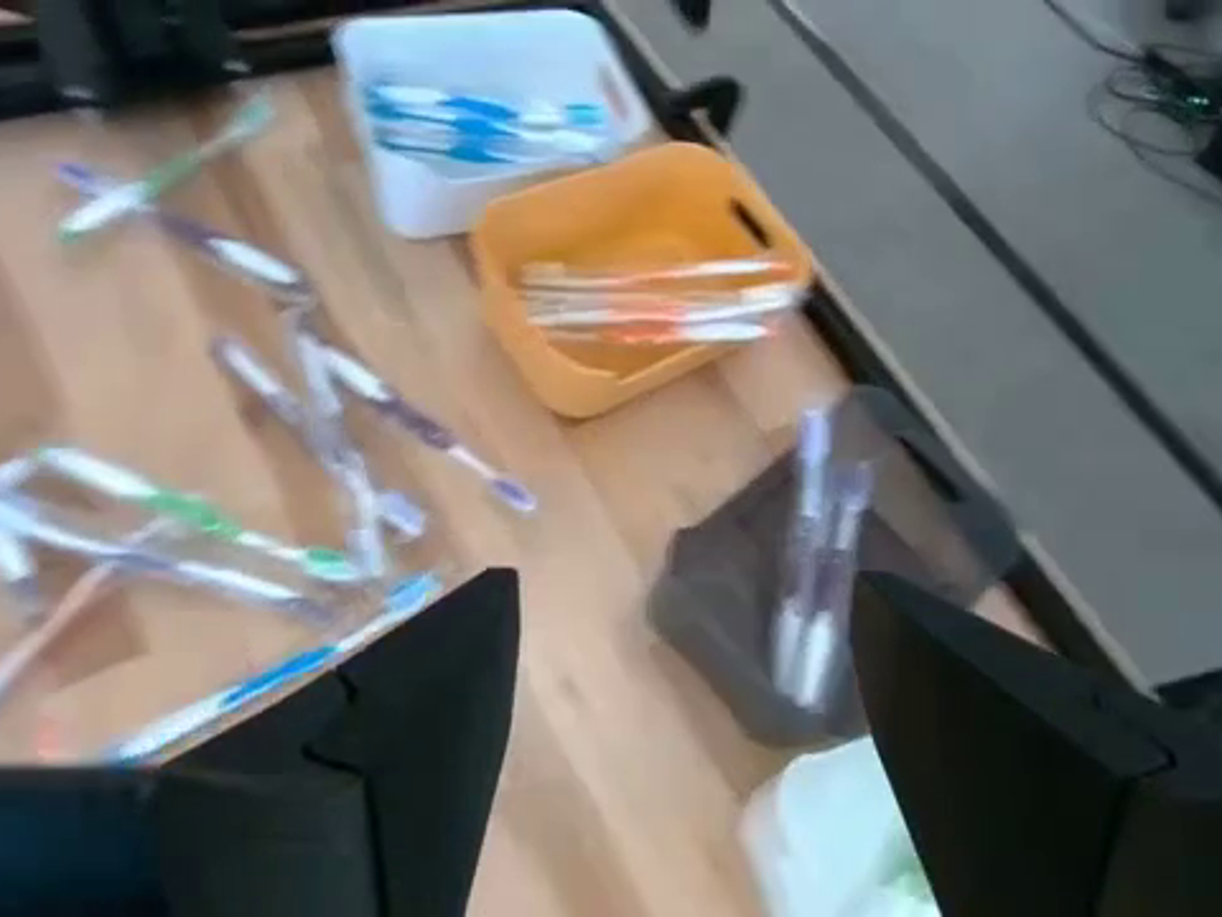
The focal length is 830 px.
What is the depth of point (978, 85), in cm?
243.5
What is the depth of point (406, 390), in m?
0.533
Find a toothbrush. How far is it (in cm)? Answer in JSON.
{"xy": [131, 194], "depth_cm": 55.2}
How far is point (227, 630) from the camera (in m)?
0.441
